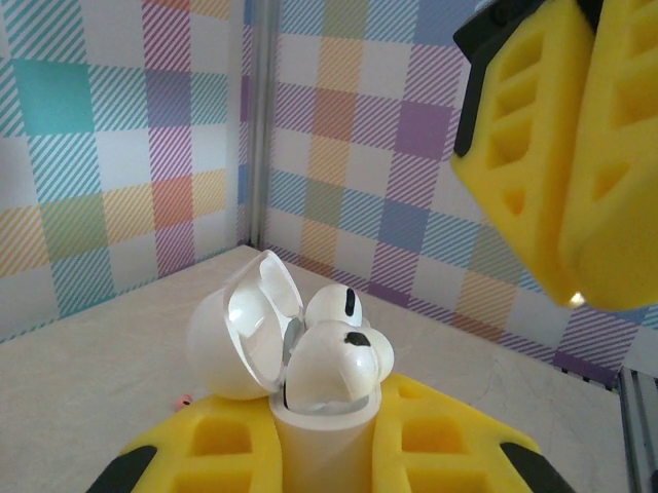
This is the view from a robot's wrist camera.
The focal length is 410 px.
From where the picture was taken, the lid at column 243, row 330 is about 7 centimeters away.
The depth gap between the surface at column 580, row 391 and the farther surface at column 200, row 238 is 25 centimeters.
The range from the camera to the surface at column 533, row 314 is 68 centimeters.
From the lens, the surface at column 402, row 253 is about 77 centimeters away.
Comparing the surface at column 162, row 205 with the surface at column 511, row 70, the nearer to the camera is the surface at column 511, row 70.
